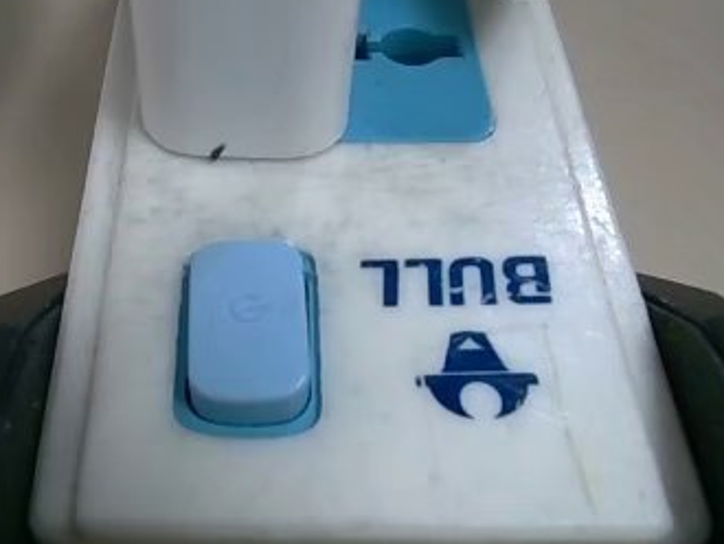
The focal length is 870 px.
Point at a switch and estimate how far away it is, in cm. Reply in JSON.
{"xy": [249, 356], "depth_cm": 7.5}
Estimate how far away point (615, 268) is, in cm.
8.5
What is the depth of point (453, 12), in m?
0.11
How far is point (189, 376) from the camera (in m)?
0.07
